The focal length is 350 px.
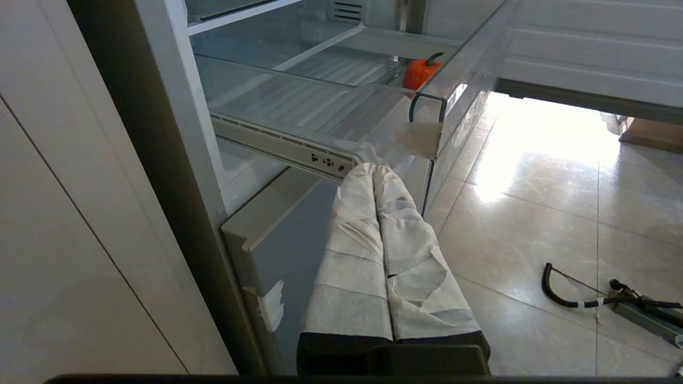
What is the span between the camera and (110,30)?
0.892 ft

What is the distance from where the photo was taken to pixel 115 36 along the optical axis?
27.5 cm

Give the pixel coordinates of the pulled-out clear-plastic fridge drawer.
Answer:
[320,104]
